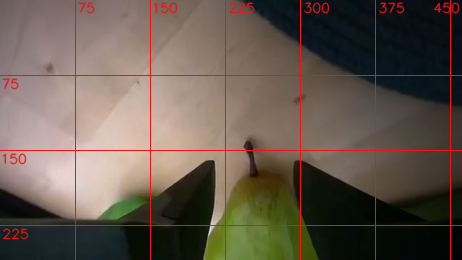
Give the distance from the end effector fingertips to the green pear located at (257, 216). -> 0.8 inches.
